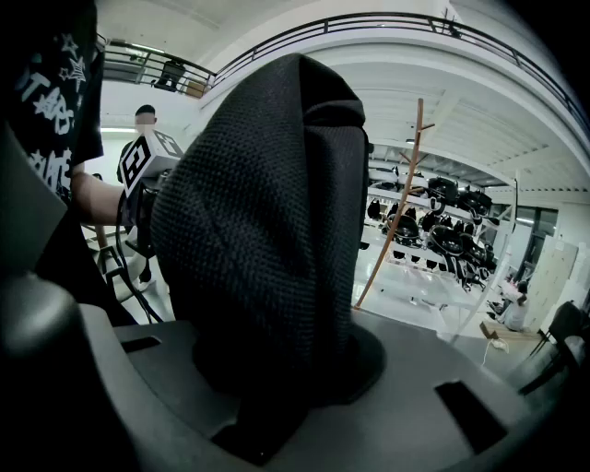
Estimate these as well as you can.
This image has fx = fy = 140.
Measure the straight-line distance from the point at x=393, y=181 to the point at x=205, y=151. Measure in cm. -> About 141.4 cm apart.
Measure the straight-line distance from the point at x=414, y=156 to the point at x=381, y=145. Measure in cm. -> About 49.7 cm apart.
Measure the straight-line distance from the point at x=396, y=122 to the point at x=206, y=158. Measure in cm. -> About 299.5 cm apart.
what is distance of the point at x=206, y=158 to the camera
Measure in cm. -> Approximately 6.1 cm.
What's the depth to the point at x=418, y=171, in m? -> Roughly 1.196 m.
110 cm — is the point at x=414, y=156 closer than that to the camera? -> yes
